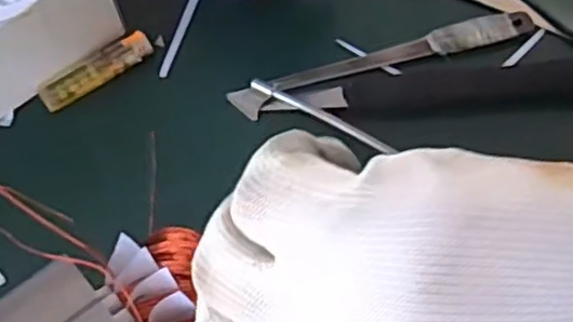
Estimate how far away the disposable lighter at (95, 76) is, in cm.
52.8
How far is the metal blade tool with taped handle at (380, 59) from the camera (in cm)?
53.1
